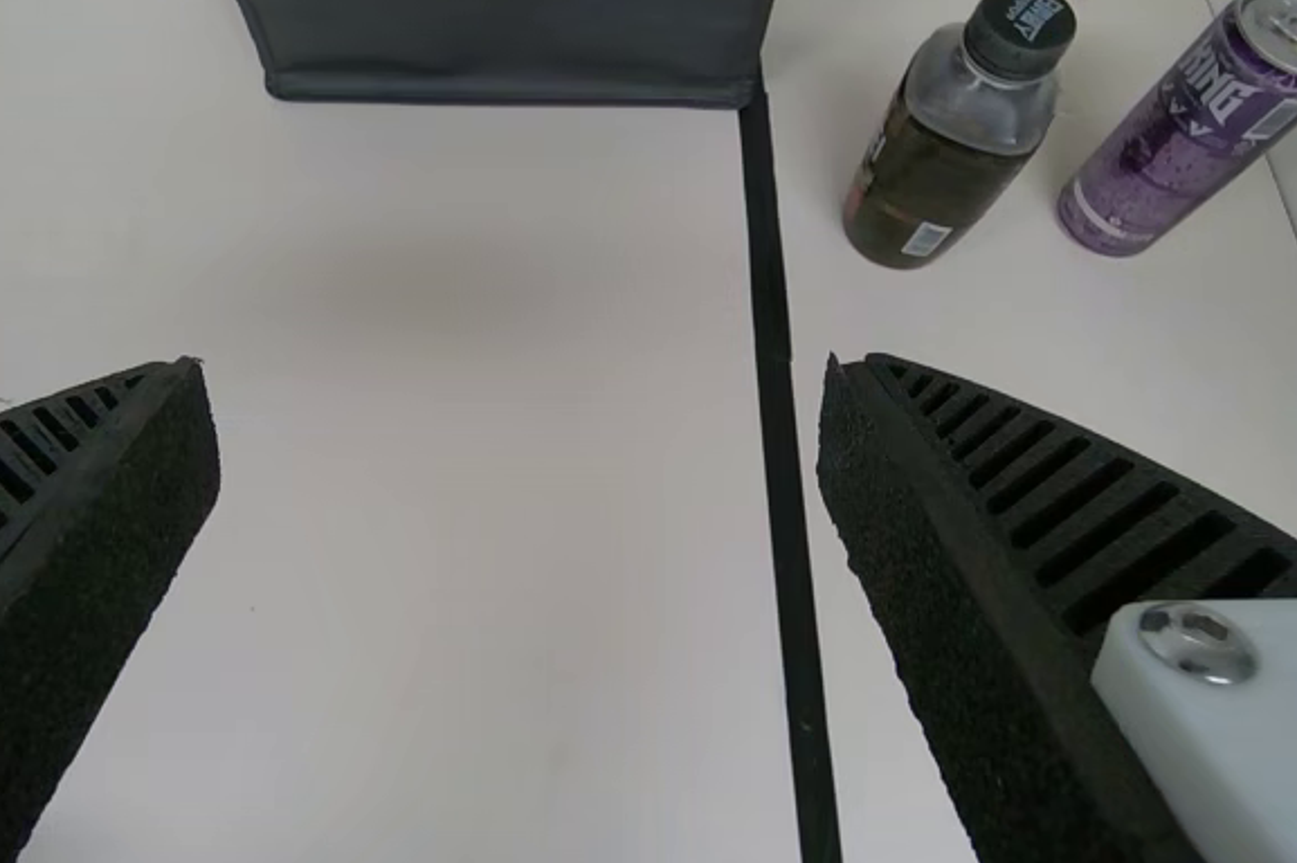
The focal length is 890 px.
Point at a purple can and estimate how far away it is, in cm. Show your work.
Pixel: (1192, 124)
Opposite edges: (1157, 84), (1247, 165)
Size in pixels = sqrt((1247 - 1157)**2 + (165 - 84)**2) = 121 px
Real size ~ 5.6 cm
Distance from the camera = focal length * real size / size in pixels = 890 * 5.6 / 121 = 41.2 cm
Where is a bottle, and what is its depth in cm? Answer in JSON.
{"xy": [951, 133], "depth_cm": 39.0}
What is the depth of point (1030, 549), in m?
0.078
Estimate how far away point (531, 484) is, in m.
0.441
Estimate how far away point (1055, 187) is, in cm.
52.6
